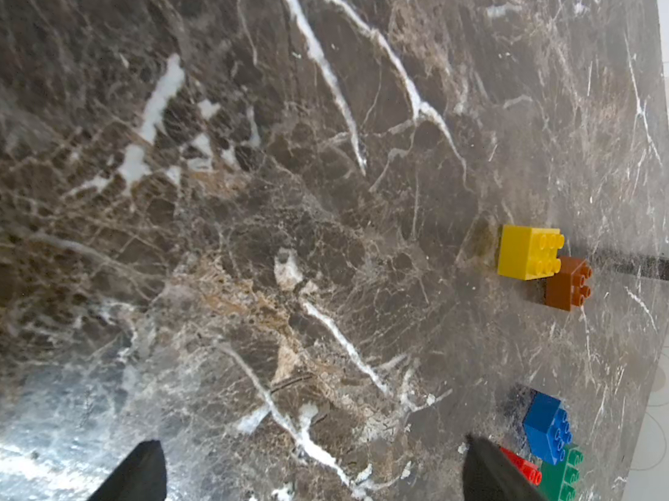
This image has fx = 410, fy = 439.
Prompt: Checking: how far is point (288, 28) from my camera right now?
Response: I'd estimate 14.4 centimetres.

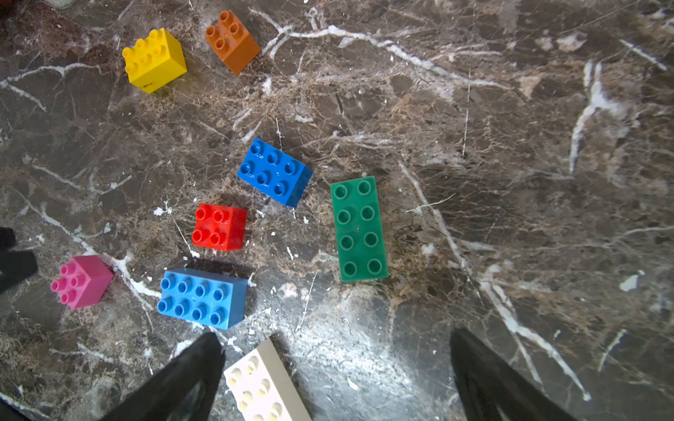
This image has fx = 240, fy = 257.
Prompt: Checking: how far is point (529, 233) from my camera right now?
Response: I'd estimate 15.4 centimetres.

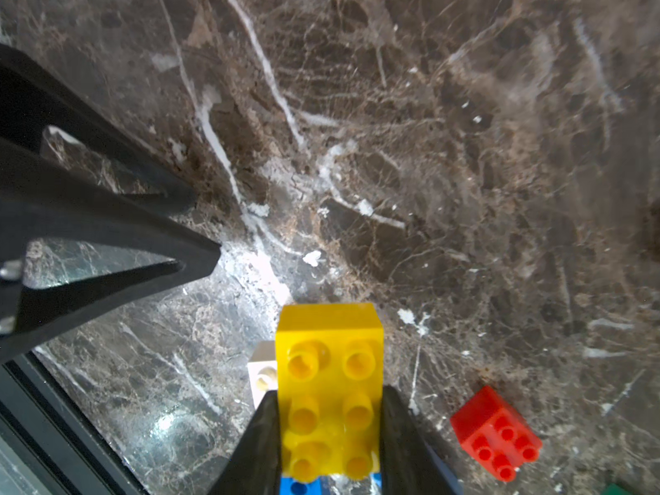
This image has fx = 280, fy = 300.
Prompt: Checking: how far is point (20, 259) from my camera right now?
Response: I'd estimate 7.0 centimetres.

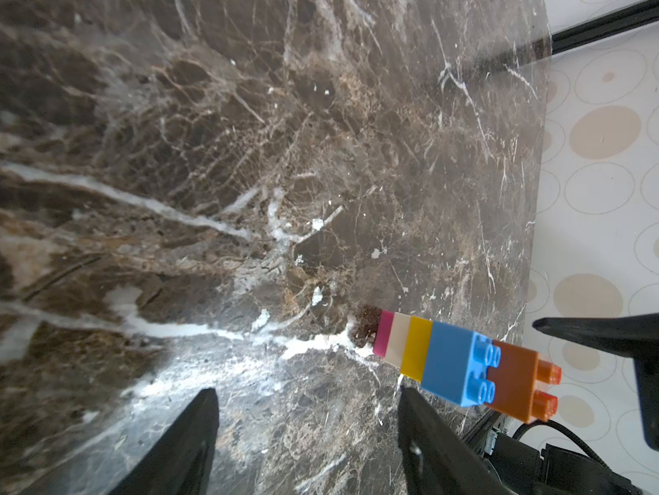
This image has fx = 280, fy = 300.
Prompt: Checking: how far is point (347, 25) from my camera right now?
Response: I'd estimate 16.7 centimetres.

